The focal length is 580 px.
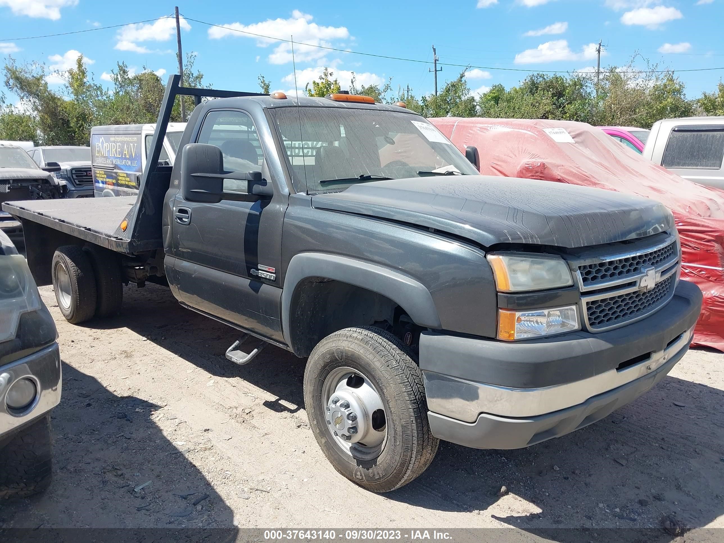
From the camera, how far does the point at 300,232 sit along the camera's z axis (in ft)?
10.6

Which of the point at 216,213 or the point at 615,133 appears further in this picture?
the point at 615,133

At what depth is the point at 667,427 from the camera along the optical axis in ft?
12.4

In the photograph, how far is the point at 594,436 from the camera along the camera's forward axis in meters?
3.66

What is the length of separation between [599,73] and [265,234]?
2842cm

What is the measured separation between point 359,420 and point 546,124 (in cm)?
528

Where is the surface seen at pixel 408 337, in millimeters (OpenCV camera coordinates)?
(255, 361, 3166)

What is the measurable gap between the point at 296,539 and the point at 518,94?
1068 inches

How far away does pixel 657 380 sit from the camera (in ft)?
9.66

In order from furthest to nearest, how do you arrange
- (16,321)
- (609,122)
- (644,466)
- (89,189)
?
(609,122), (89,189), (644,466), (16,321)

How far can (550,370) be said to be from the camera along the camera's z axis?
2.36 meters

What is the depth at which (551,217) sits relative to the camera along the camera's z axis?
2.56 meters

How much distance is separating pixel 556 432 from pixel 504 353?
50cm

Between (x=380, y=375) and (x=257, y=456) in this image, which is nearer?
(x=380, y=375)

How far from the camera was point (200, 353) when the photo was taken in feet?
16.6

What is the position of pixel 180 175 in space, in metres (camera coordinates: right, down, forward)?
(-1.33, -0.71, 4.25)

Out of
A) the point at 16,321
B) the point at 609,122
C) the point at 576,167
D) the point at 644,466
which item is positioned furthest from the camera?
the point at 609,122

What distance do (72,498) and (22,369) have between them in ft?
3.10

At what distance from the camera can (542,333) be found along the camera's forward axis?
8.00 feet

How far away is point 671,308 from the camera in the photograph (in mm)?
3051

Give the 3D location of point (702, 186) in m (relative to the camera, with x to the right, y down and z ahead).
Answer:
(3.76, -0.94, 6.41)

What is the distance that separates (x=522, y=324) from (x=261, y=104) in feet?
7.56

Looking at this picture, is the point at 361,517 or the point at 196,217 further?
the point at 196,217
